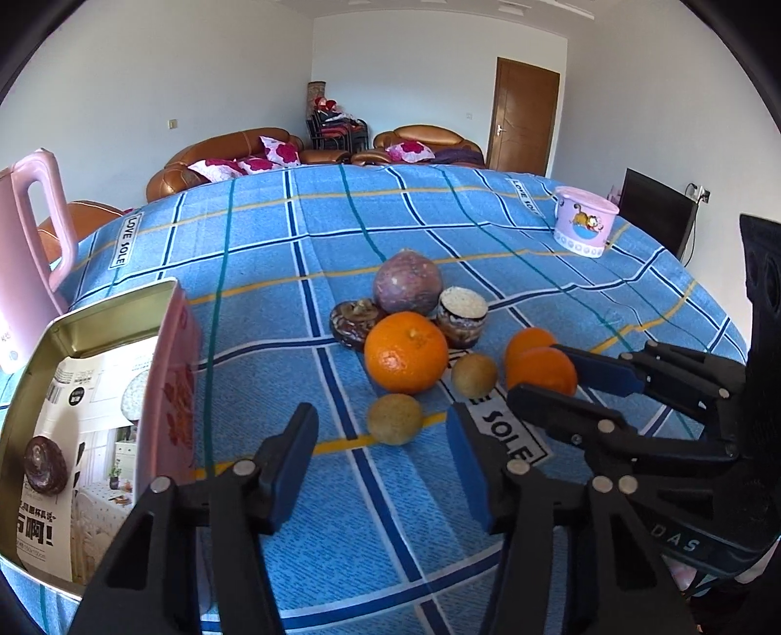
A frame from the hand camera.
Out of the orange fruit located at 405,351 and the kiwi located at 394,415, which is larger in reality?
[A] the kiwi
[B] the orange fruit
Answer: [B] the orange fruit
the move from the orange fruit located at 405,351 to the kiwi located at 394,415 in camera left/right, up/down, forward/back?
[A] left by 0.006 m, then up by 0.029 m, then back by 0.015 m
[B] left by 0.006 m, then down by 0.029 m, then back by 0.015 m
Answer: [B] left by 0.006 m, then down by 0.029 m, then back by 0.015 m
